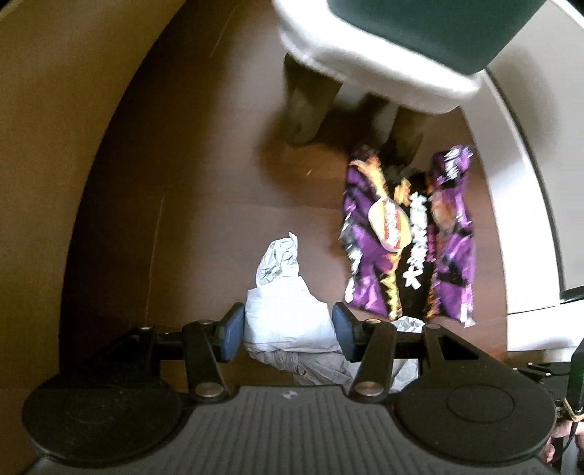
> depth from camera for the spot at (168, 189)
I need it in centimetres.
About 33.2 centimetres.
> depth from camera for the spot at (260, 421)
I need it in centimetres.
About 4.9 centimetres.
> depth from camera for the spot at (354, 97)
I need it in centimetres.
About 41.8 centimetres.
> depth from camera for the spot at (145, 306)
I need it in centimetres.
About 28.8 centimetres.
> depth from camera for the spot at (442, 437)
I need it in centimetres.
About 3.8 centimetres.
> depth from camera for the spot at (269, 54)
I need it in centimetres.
About 41.4 centimetres.
